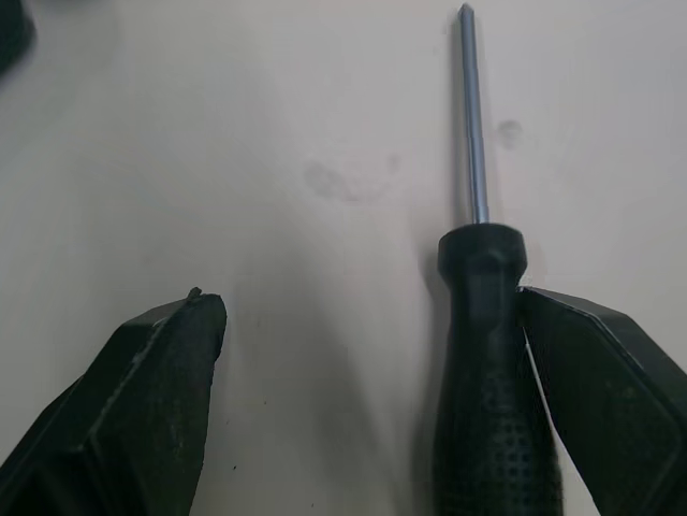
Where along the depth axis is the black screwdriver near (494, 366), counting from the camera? Approx. 0.085 m.
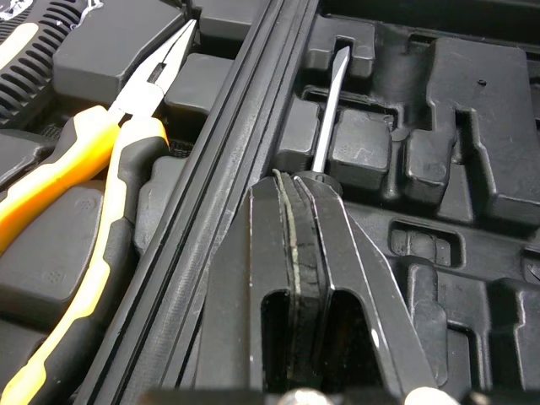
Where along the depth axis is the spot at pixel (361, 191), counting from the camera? Approx. 0.122 m.
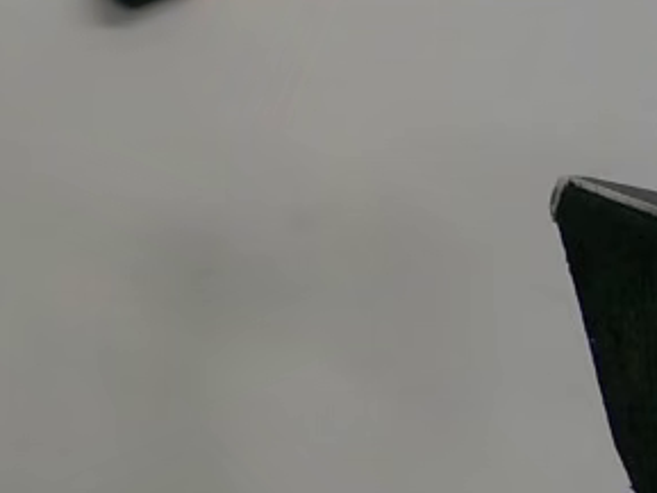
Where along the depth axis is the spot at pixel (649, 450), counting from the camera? Approx. 0.086 m.
